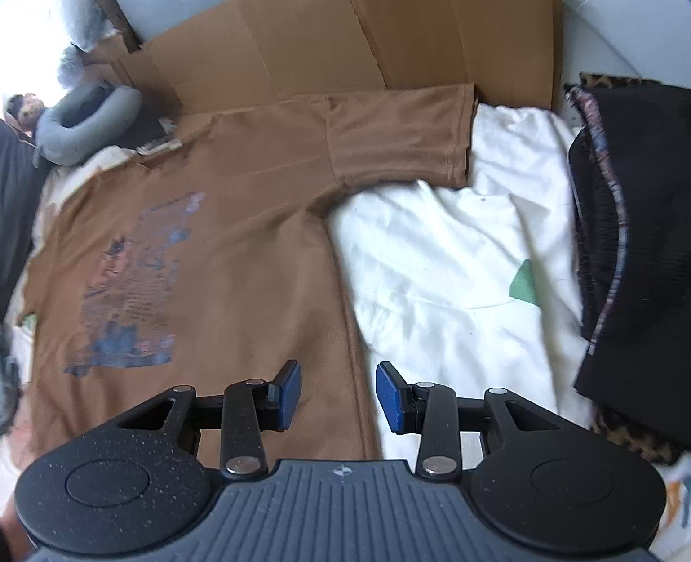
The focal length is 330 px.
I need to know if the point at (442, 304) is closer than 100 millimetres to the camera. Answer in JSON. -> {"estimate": false}
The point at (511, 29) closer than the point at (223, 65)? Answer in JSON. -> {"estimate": true}
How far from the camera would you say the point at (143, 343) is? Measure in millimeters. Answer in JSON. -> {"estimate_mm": 304}
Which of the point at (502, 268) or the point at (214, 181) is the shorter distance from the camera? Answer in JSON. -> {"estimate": "point at (502, 268)"}
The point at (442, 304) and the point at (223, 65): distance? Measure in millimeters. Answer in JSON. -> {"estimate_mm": 516}
